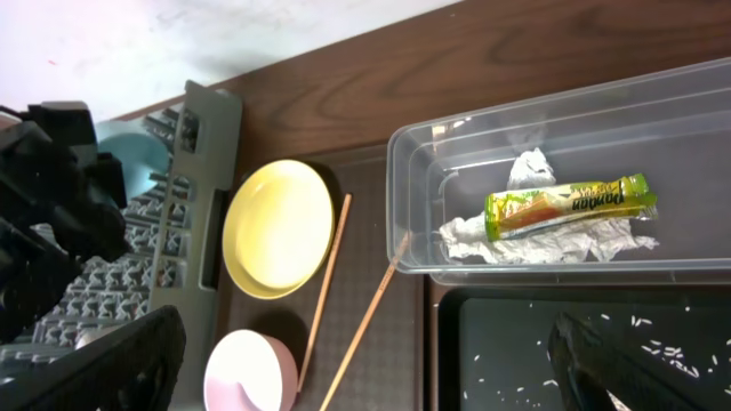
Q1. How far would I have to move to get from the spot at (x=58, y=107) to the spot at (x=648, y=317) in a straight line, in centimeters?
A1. Around 59.6 cm.

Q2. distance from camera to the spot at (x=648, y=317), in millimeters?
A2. 300 mm or so.

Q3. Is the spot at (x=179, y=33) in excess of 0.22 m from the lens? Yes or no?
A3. Yes

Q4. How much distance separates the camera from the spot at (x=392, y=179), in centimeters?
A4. Around 33.3 cm.

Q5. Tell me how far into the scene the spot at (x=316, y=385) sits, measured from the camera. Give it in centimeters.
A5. The depth is 42.6 cm.

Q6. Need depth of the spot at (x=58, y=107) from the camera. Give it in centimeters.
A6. About 39.0 cm.

